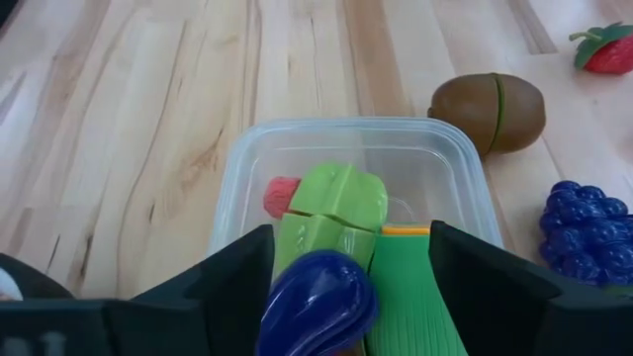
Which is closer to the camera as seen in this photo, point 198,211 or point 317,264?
point 317,264

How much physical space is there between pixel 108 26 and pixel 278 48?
0.550ft

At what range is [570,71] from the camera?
0.248 meters

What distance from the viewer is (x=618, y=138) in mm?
217

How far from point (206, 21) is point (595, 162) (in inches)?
12.97

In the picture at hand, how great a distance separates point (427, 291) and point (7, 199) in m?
0.269

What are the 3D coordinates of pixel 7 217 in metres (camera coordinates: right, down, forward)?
(-0.204, 0.023, 0.207)

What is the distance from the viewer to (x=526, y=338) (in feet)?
0.203

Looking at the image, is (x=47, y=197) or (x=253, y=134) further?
(x=47, y=197)

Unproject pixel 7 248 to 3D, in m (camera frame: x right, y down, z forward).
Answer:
(-0.194, 0.041, 0.197)

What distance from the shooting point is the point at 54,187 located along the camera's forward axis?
0.217 meters

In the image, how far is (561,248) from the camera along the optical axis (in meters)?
0.155

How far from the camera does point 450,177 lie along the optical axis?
0.524ft

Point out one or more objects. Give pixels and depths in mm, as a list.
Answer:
- tupperware (346,148): 172 mm
- light green vegetable (336,202): 154 mm

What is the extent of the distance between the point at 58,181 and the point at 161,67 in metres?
0.117

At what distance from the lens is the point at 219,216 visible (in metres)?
0.144

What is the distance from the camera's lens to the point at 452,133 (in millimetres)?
160

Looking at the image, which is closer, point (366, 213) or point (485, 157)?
point (366, 213)
